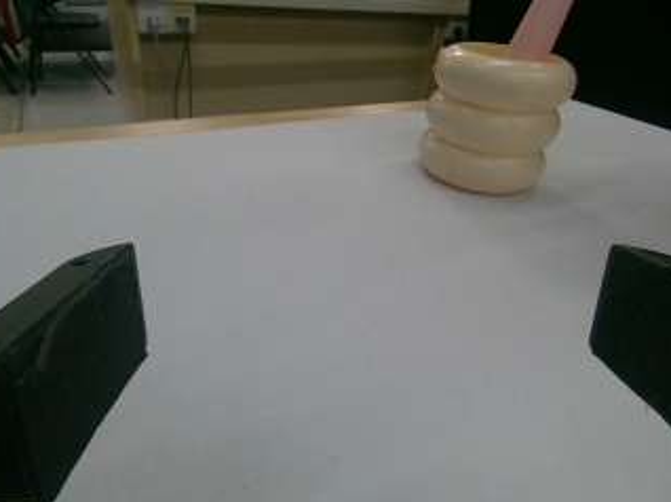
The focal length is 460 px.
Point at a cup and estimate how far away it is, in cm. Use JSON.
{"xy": [494, 121], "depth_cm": 33.1}
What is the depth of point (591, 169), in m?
0.438
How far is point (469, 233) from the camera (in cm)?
31.1
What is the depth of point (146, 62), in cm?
143.3
